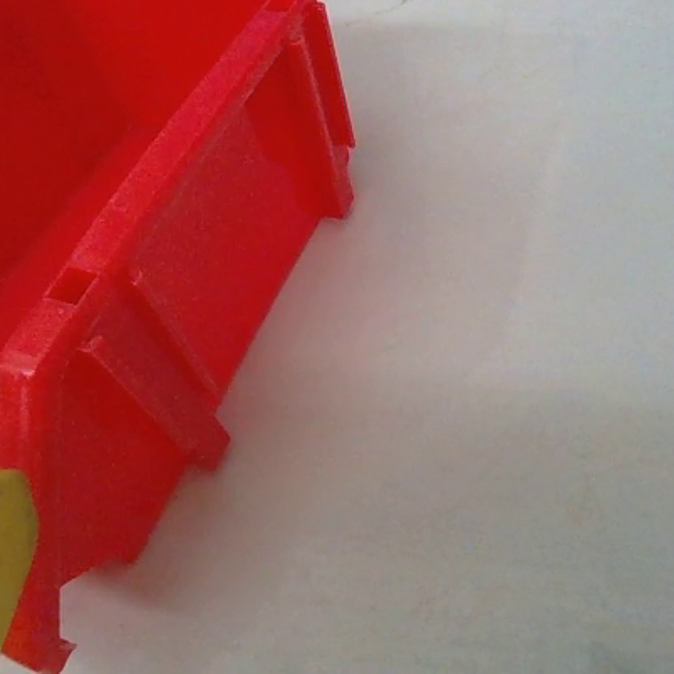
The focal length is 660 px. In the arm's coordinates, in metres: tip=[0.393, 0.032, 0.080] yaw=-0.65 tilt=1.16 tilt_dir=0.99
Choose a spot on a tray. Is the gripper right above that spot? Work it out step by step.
Tray: pixel (212, 205)
Where the gripper would land: (405, 612)
Error right in the image ≈ -0.037 m
Error up in the image ≈ 0.076 m
Image right, in the arm's axes = (cos(yaw), sin(yaw)) = (cos(-0.65), sin(-0.65)) = (0.796, -0.605)
Image up, in the arm's axes = (-sin(yaw), cos(yaw)) = (0.605, 0.796)
Move = error right × image right + error up × image up = -0.037 × (0.796, -0.605) + 0.076 × (0.605, 0.796) = (0.017, 0.083) m
Target = tip + move = (0.393, 0.032) + (0.017, 0.083) = (0.410, 0.115) m
Length of the move = √(0.017² + 0.083²) = 0.085 m
Lined up (within 0.02 m)? 0.085 ≥ 0.02, so no
